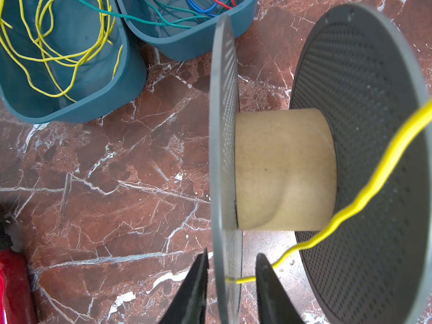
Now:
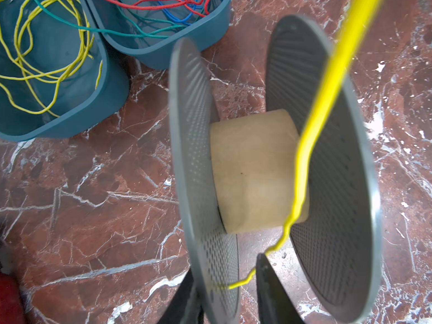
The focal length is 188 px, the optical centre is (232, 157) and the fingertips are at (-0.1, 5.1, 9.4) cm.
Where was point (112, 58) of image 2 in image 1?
[132, 45]
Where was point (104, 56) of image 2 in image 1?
[124, 42]
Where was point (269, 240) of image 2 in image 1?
[278, 246]
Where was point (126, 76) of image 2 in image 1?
[144, 64]
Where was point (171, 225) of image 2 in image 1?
[179, 220]
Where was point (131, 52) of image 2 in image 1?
[151, 41]
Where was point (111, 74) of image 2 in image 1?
[131, 61]
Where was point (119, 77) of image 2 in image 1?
[138, 65]
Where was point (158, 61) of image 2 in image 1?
[178, 52]
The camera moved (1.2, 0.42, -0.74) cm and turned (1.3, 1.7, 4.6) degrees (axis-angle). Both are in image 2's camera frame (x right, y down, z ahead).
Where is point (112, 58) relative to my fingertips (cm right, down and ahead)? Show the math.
Match in image 1: (132, 45)
Lens distortion: small
With the camera's turn undone = (132, 45) rotated by (-1.3, -1.7, -4.6) degrees = (117, 57)
Disparity in x = 117 − 112 = 5 px, too small to triangulate
Estimated depth ≈ 22.0 cm
Right of the camera ≈ -14.0 cm
Down from the camera ≈ -10.9 cm
Offset = (right, down, depth) − fingertips = (-14.0, -10.9, 22.0) − (-0.1, 5.1, 9.4) = (-13.9, -16.0, 12.6) cm
Is that point where the fingertips would close? no
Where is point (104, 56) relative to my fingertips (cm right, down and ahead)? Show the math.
Match in image 1: (124, 42)
Lens distortion: small
With the camera's turn undone = (124, 42) rotated by (-1.3, -1.7, -4.6) degrees = (109, 55)
Disparity in x = 109 − 104 = 5 px, too small to triangulate
Estimated depth ≈ 20.9 cm
Right of the camera ≈ -14.3 cm
Down from the camera ≈ -10.6 cm
Offset = (right, down, depth) − fingertips = (-14.3, -10.6, 20.9) − (-0.1, 5.1, 9.4) = (-14.2, -15.7, 11.5) cm
Is that point where the fingertips would close? no
